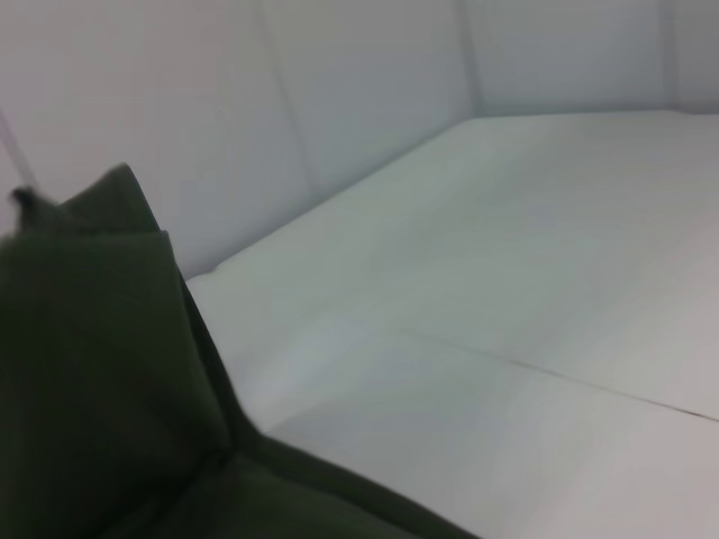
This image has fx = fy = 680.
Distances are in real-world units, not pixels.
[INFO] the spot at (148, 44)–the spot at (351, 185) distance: 39.3 centimeters.
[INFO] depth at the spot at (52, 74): 85.5 centimeters.
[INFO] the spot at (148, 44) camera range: 91.5 centimeters.
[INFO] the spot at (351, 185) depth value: 116.1 centimeters.
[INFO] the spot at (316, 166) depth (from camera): 111.5 centimeters.
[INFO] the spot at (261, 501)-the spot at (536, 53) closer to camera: The spot at (261, 501).
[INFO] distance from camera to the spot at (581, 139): 99.6 centimeters.
